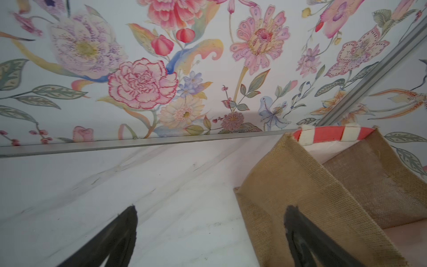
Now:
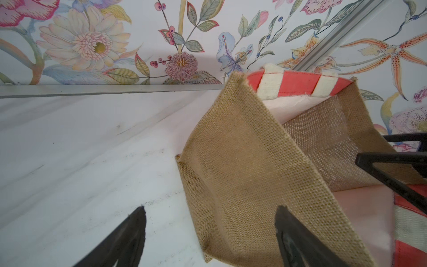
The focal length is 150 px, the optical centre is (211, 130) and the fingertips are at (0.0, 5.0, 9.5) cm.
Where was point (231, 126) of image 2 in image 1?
[283, 162]
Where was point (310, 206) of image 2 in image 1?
[345, 212]
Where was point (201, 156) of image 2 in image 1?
[263, 184]
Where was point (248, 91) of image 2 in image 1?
[295, 142]
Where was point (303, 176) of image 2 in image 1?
[337, 192]
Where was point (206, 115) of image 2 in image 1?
[266, 155]
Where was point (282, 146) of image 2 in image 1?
[320, 173]
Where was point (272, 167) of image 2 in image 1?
[315, 188]
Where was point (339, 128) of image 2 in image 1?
[374, 166]
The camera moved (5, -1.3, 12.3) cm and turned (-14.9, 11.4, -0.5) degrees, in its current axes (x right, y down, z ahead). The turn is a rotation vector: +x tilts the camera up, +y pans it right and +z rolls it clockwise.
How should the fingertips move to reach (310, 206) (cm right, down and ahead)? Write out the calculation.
Match in image 1: (345, 212)
Lens distortion: small, but non-square pixels can throw off triangulation
Estimated depth ≈ 11.3 cm
Right of the camera ≈ 7.5 cm
Down from the camera ≈ 5.4 cm
From the fingertips = (right, down, depth) − fingertips = (7.5, 5.4, 11.3) − (0.0, 5.0, 9.5) = (7.5, 0.4, 1.8) cm
Between the fingers? no
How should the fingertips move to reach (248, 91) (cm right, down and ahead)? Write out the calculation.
Match in image 1: (295, 142)
Lens distortion: small, but non-square pixels can throw off triangulation
Estimated depth ≈ 12.4 cm
Right of the camera ≈ 3.1 cm
Down from the camera ≈ -3.0 cm
From the fingertips = (right, down, depth) − fingertips = (3.1, -3.0, 12.4) − (0.0, 5.0, 9.5) = (3.1, -8.0, 2.9) cm
Between the fingers? no
